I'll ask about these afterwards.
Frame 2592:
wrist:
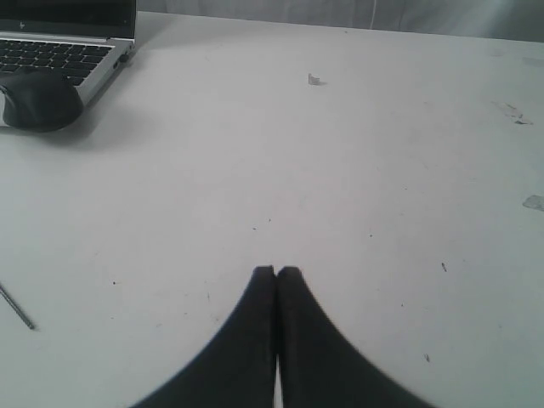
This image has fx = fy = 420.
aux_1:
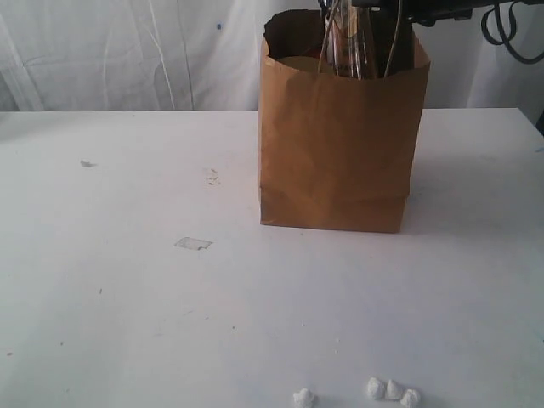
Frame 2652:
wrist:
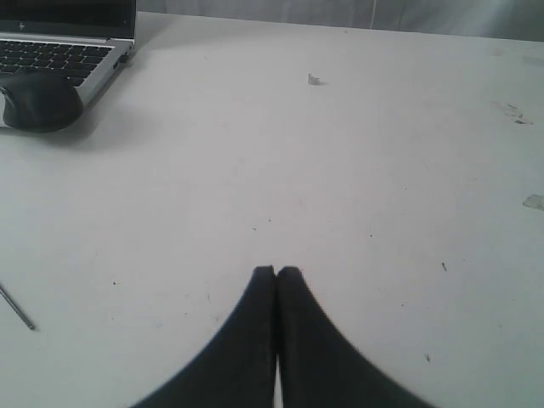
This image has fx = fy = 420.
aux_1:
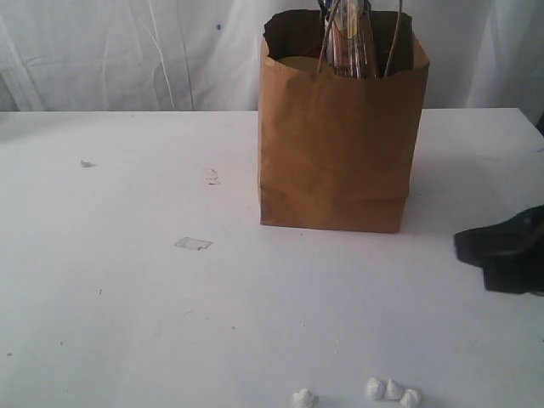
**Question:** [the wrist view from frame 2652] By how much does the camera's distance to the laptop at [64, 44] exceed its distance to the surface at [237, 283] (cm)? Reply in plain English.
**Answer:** Along the viewing axis, the laptop at [64, 44] lies beyond the surface at [237, 283] by 23.9 cm.

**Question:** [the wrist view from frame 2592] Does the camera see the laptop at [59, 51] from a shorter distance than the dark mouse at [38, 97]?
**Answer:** No.

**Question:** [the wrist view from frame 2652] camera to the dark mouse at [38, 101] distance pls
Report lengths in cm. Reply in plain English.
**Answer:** The dark mouse at [38, 101] is at a depth of 36.6 cm.

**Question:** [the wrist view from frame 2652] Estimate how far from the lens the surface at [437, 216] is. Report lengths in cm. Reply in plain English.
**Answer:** The surface at [437, 216] lies at roughly 33.6 cm from the camera.

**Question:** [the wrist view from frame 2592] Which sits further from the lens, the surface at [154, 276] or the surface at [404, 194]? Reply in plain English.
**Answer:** Of the surface at [404, 194] and the surface at [154, 276], the one with the larger depth is the surface at [404, 194].

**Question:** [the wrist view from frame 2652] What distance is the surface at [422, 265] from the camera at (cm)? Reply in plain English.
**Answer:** The surface at [422, 265] lies at roughly 29.6 cm from the camera.

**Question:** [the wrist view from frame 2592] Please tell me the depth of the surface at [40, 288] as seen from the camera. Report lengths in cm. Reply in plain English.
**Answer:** The estimated depth of the surface at [40, 288] from the camera is 26.5 cm.

